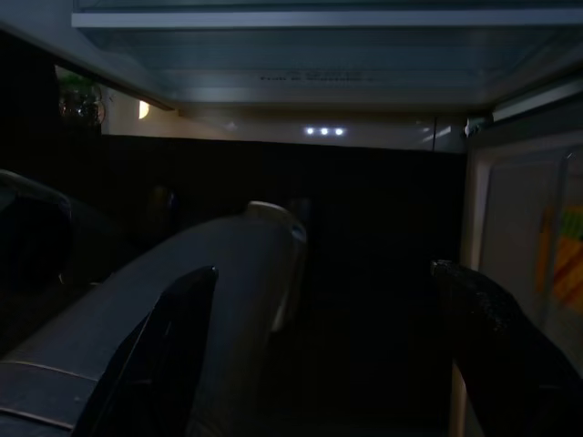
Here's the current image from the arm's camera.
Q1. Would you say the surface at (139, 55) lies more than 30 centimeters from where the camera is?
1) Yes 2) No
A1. 1

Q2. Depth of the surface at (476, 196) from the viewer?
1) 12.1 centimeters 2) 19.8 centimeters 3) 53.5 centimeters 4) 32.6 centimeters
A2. 3

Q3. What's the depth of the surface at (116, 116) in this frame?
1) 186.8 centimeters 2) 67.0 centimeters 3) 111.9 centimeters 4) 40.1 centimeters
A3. 2

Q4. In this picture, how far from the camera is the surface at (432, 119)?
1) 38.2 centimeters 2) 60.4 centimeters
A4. 2

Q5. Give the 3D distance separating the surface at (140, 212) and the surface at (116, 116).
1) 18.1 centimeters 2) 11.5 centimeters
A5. 1

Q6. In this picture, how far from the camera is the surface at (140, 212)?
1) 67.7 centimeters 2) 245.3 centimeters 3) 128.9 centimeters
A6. 1

